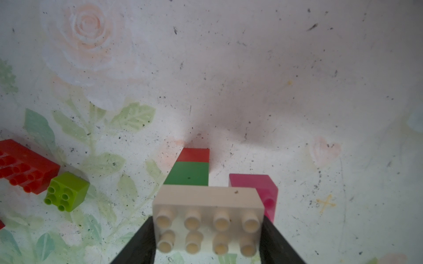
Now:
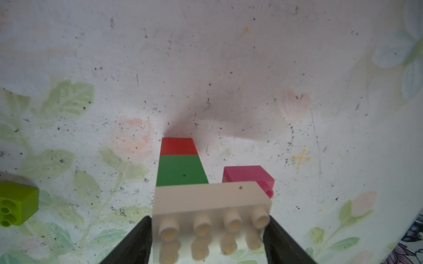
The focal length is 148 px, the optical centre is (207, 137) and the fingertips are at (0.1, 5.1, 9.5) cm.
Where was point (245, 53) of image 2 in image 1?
[285, 102]
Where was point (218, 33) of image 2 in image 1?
[265, 82]
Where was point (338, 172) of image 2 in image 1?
[363, 225]
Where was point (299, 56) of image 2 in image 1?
[335, 110]
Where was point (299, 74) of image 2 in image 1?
[333, 126]
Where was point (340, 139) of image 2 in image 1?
[369, 192]
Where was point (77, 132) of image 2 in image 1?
[132, 143]
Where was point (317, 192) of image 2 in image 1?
[339, 241]
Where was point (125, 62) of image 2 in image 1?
[183, 95]
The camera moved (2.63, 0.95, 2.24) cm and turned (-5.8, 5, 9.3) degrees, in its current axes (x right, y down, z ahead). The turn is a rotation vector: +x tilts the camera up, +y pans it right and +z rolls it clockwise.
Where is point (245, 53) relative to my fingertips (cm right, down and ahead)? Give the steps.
In image 1: (285, 102)
Lens distortion: small, but non-square pixels can throw off triangulation
Depth by eye ≈ 14.1 cm
Right of the camera ≈ 3.7 cm
Down from the camera ≈ -7.5 cm
Offset = (right, down, depth) − fingertips = (3.7, -7.5, 14.1) − (0.1, 5.1, 9.5) = (3.6, -12.6, 4.6) cm
If I closed now, would that point be between the fingertips? no
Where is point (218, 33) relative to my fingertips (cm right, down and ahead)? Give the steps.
In image 1: (265, 82)
Lens distortion: small, but non-square pixels can throw off triangulation
Depth by eye ≈ 13.4 cm
Right of the camera ≈ 1.0 cm
Down from the camera ≈ -8.8 cm
Offset = (right, down, depth) − fingertips = (1.0, -8.8, 13.4) − (0.1, 5.1, 9.5) = (0.9, -13.9, 3.9) cm
If I closed now, would that point be between the fingertips? no
